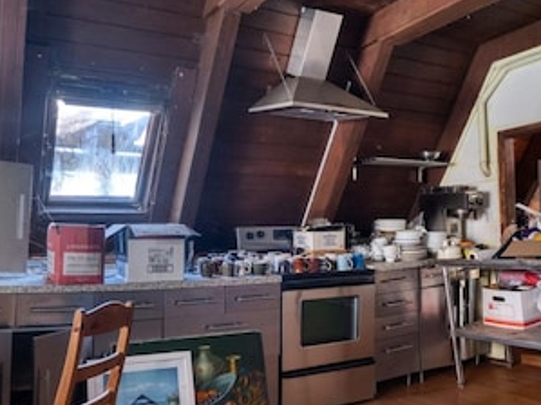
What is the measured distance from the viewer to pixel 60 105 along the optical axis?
3.02 metres

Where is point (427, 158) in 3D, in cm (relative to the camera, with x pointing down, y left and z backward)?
(-37, -133, -453)

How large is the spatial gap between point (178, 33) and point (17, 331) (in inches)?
76.4

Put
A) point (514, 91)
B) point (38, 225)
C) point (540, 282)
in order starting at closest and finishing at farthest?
point (38, 225)
point (540, 282)
point (514, 91)

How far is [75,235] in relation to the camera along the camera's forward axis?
2.44m

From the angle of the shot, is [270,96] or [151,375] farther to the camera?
[270,96]

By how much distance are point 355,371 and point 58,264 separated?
6.37 ft

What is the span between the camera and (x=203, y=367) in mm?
2558

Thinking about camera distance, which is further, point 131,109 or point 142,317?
point 131,109

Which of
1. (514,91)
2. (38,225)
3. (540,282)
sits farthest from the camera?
(514,91)

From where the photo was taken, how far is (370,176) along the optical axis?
439cm

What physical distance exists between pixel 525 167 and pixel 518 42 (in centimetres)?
149

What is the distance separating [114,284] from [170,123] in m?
1.25

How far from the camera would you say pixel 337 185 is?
13.3 feet

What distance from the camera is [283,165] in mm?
3907

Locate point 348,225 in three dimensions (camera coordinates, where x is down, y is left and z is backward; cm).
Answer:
(20, -63, -430)

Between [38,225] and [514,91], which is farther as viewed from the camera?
[514,91]

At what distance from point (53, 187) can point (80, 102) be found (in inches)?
22.4

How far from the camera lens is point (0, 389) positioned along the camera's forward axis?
7.05 ft

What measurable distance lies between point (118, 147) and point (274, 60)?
120 centimetres

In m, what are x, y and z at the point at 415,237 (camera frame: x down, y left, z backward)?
(0.28, -1.09, -3.99)

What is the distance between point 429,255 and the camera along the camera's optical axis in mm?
4014

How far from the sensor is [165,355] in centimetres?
244
